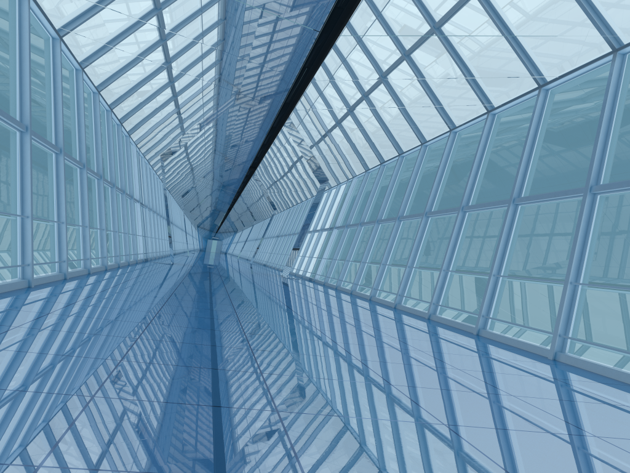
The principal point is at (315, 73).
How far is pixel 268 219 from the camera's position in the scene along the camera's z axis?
56679mm

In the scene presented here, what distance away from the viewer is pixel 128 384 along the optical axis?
3126mm

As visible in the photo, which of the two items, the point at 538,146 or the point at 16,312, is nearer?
the point at 16,312

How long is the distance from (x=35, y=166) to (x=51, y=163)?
72 cm

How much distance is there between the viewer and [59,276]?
903cm

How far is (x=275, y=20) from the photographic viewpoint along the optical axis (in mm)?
6739

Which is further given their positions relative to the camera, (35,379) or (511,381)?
(511,381)

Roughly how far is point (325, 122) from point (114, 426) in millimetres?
9342

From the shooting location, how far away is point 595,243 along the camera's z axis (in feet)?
127

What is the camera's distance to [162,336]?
4.84 m

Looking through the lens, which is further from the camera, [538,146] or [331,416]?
[538,146]

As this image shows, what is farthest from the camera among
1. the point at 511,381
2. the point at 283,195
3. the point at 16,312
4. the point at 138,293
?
the point at 283,195

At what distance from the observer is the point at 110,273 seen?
476 inches

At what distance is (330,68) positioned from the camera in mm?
7976

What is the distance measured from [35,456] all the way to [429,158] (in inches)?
1391

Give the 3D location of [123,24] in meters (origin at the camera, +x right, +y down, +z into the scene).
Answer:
(-3.20, -0.82, 8.72)

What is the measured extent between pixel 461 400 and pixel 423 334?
4.14 meters

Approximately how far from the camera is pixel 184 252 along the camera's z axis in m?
38.9

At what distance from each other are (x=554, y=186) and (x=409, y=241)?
49.7 feet

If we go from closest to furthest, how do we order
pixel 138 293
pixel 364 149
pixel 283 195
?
pixel 138 293 < pixel 364 149 < pixel 283 195

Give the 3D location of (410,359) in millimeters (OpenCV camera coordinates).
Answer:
(954, 2867, 5228)

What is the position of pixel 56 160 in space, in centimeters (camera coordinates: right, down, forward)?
(-490, 163, 986)

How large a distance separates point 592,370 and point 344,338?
2.83 m
